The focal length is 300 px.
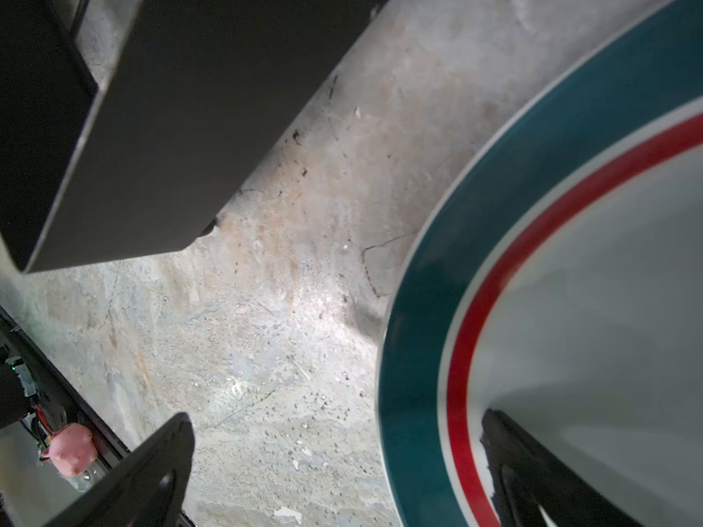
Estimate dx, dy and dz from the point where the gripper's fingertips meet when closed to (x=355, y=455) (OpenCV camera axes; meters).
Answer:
(0.008, 0.033, 0.042)

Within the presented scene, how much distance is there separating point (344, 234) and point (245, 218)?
0.178ft

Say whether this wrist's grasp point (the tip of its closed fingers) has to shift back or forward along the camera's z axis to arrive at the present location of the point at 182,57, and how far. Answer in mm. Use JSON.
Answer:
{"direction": "back", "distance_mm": 42}

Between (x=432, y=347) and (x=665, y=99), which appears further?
(x=432, y=347)

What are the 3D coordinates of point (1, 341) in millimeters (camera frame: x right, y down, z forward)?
(-436, 90, 346)

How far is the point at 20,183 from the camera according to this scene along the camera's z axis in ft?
0.310

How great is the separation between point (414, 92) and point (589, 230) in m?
0.063

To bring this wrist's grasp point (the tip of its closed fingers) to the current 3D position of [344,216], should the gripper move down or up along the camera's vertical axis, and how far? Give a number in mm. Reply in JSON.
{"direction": "up", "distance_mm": 67}

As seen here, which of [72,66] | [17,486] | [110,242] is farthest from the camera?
[17,486]

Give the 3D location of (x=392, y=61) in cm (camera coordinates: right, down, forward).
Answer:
(1.3, -6.3, 9.9)

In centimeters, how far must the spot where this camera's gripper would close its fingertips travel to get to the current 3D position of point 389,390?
2.1

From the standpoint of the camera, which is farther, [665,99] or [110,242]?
[110,242]

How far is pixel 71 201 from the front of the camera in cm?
6.7

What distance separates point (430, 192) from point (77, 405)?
39.2 centimetres

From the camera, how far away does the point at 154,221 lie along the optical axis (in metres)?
0.094

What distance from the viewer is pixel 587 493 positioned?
2.51 inches

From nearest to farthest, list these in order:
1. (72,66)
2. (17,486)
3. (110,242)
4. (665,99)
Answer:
1. (665,99)
2. (110,242)
3. (72,66)
4. (17,486)

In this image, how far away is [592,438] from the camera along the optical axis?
0.091 m

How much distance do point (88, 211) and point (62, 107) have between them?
0.085 meters

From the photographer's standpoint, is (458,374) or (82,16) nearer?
(458,374)

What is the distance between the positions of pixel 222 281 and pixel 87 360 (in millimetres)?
216

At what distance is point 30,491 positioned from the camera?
448 mm

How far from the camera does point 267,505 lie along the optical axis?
175mm

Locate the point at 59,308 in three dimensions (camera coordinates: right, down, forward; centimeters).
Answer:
(-28.3, 4.1, 27.2)

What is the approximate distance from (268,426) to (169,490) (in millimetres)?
84

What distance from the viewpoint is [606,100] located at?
0.226ft

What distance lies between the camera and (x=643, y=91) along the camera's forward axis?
0.067m
